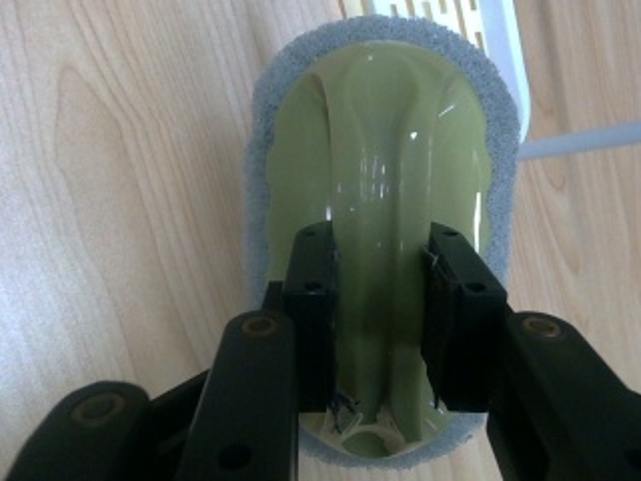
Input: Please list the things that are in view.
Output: Green-handled scrubbing sponge, black gripper jaws, white slotted object, wood-grain surface
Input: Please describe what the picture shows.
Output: The picture shows the black jaws of a gripper positioned on either side of the glossy green handle of a grey scrubbing sponge, above a light wood-grain surface with part of a white slotted object behind it.
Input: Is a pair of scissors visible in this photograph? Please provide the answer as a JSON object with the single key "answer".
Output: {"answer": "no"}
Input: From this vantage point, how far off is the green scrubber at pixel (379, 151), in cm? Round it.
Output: The camera is 9 centimetres from the green scrubber at pixel (379, 151).
